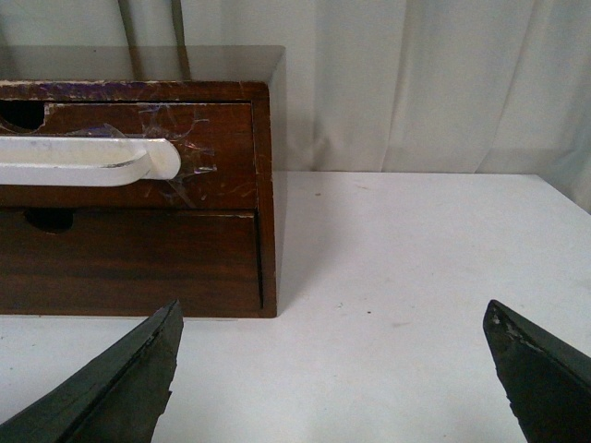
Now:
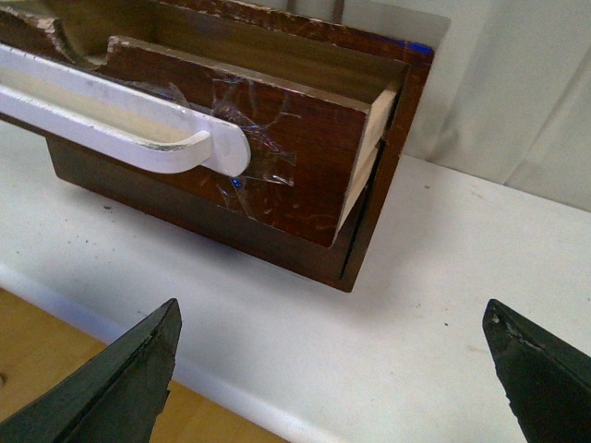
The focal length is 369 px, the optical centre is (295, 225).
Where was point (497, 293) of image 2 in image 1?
[403, 268]
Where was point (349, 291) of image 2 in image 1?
[274, 316]
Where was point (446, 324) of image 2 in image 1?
[369, 312]
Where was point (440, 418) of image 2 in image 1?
[389, 398]
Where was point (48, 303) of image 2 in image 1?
out of view
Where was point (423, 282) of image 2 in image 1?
[339, 282]
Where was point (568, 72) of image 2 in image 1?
[394, 67]
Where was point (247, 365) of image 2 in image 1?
[196, 427]
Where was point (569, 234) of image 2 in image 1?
[444, 197]
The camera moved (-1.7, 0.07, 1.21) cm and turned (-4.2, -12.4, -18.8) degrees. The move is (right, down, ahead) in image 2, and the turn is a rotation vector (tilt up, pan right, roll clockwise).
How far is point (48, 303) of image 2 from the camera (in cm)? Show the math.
Match in image 1: out of view, so can't triangulate
Depth by eye ≈ 29.8 cm
